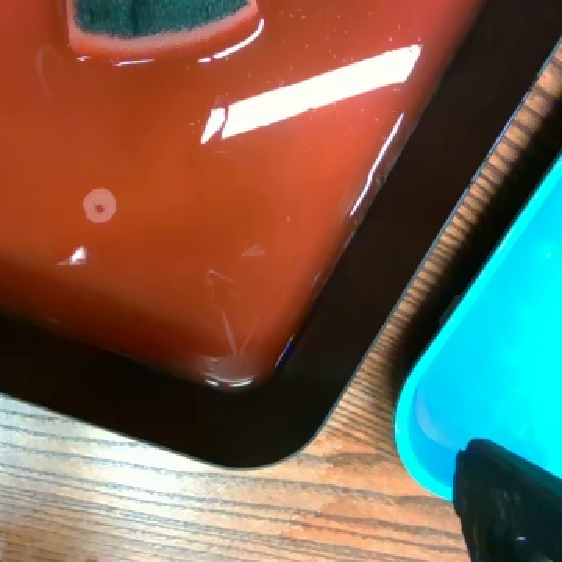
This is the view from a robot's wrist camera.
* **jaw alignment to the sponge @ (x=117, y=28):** 2.7 cm left and 7.4 cm up.
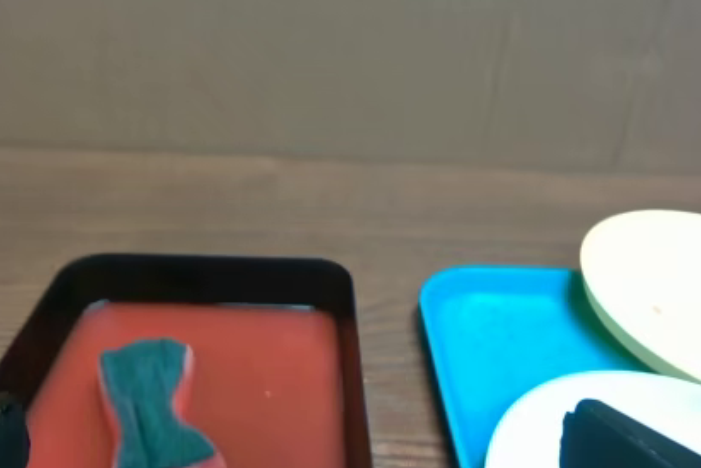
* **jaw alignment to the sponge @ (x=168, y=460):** 5.7 cm left and 12.7 cm down.
